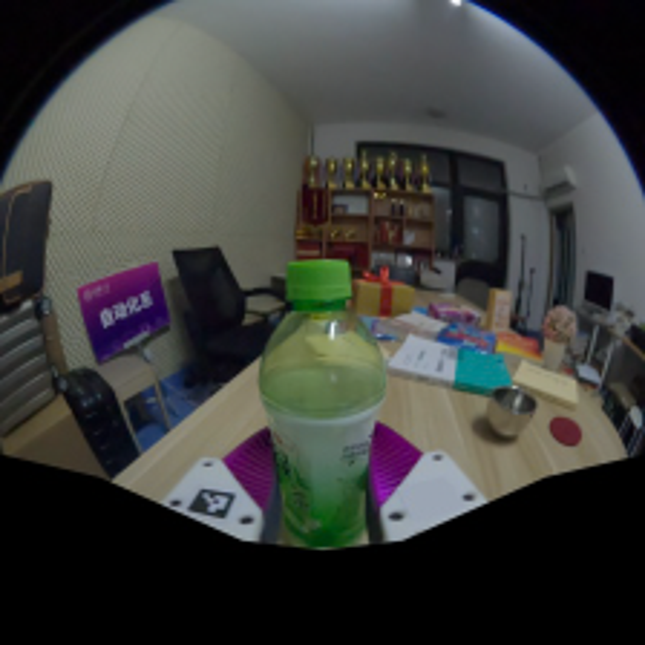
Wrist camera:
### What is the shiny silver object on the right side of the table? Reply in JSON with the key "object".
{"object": "metal cup"}

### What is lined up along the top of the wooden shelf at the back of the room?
A row of gold trophies

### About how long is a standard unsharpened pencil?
About 19 cm

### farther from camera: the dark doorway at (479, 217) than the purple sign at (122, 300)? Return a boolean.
true

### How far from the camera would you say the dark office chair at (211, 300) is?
4.5 feet

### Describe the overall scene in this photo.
This is a wide fisheye view of an office or meeting room, with a bottle held in a gripper in front. A wooden table holds books, papers and assorted items, with chairs and a sign to the left. Shelves and dark-framed windows are at the back.

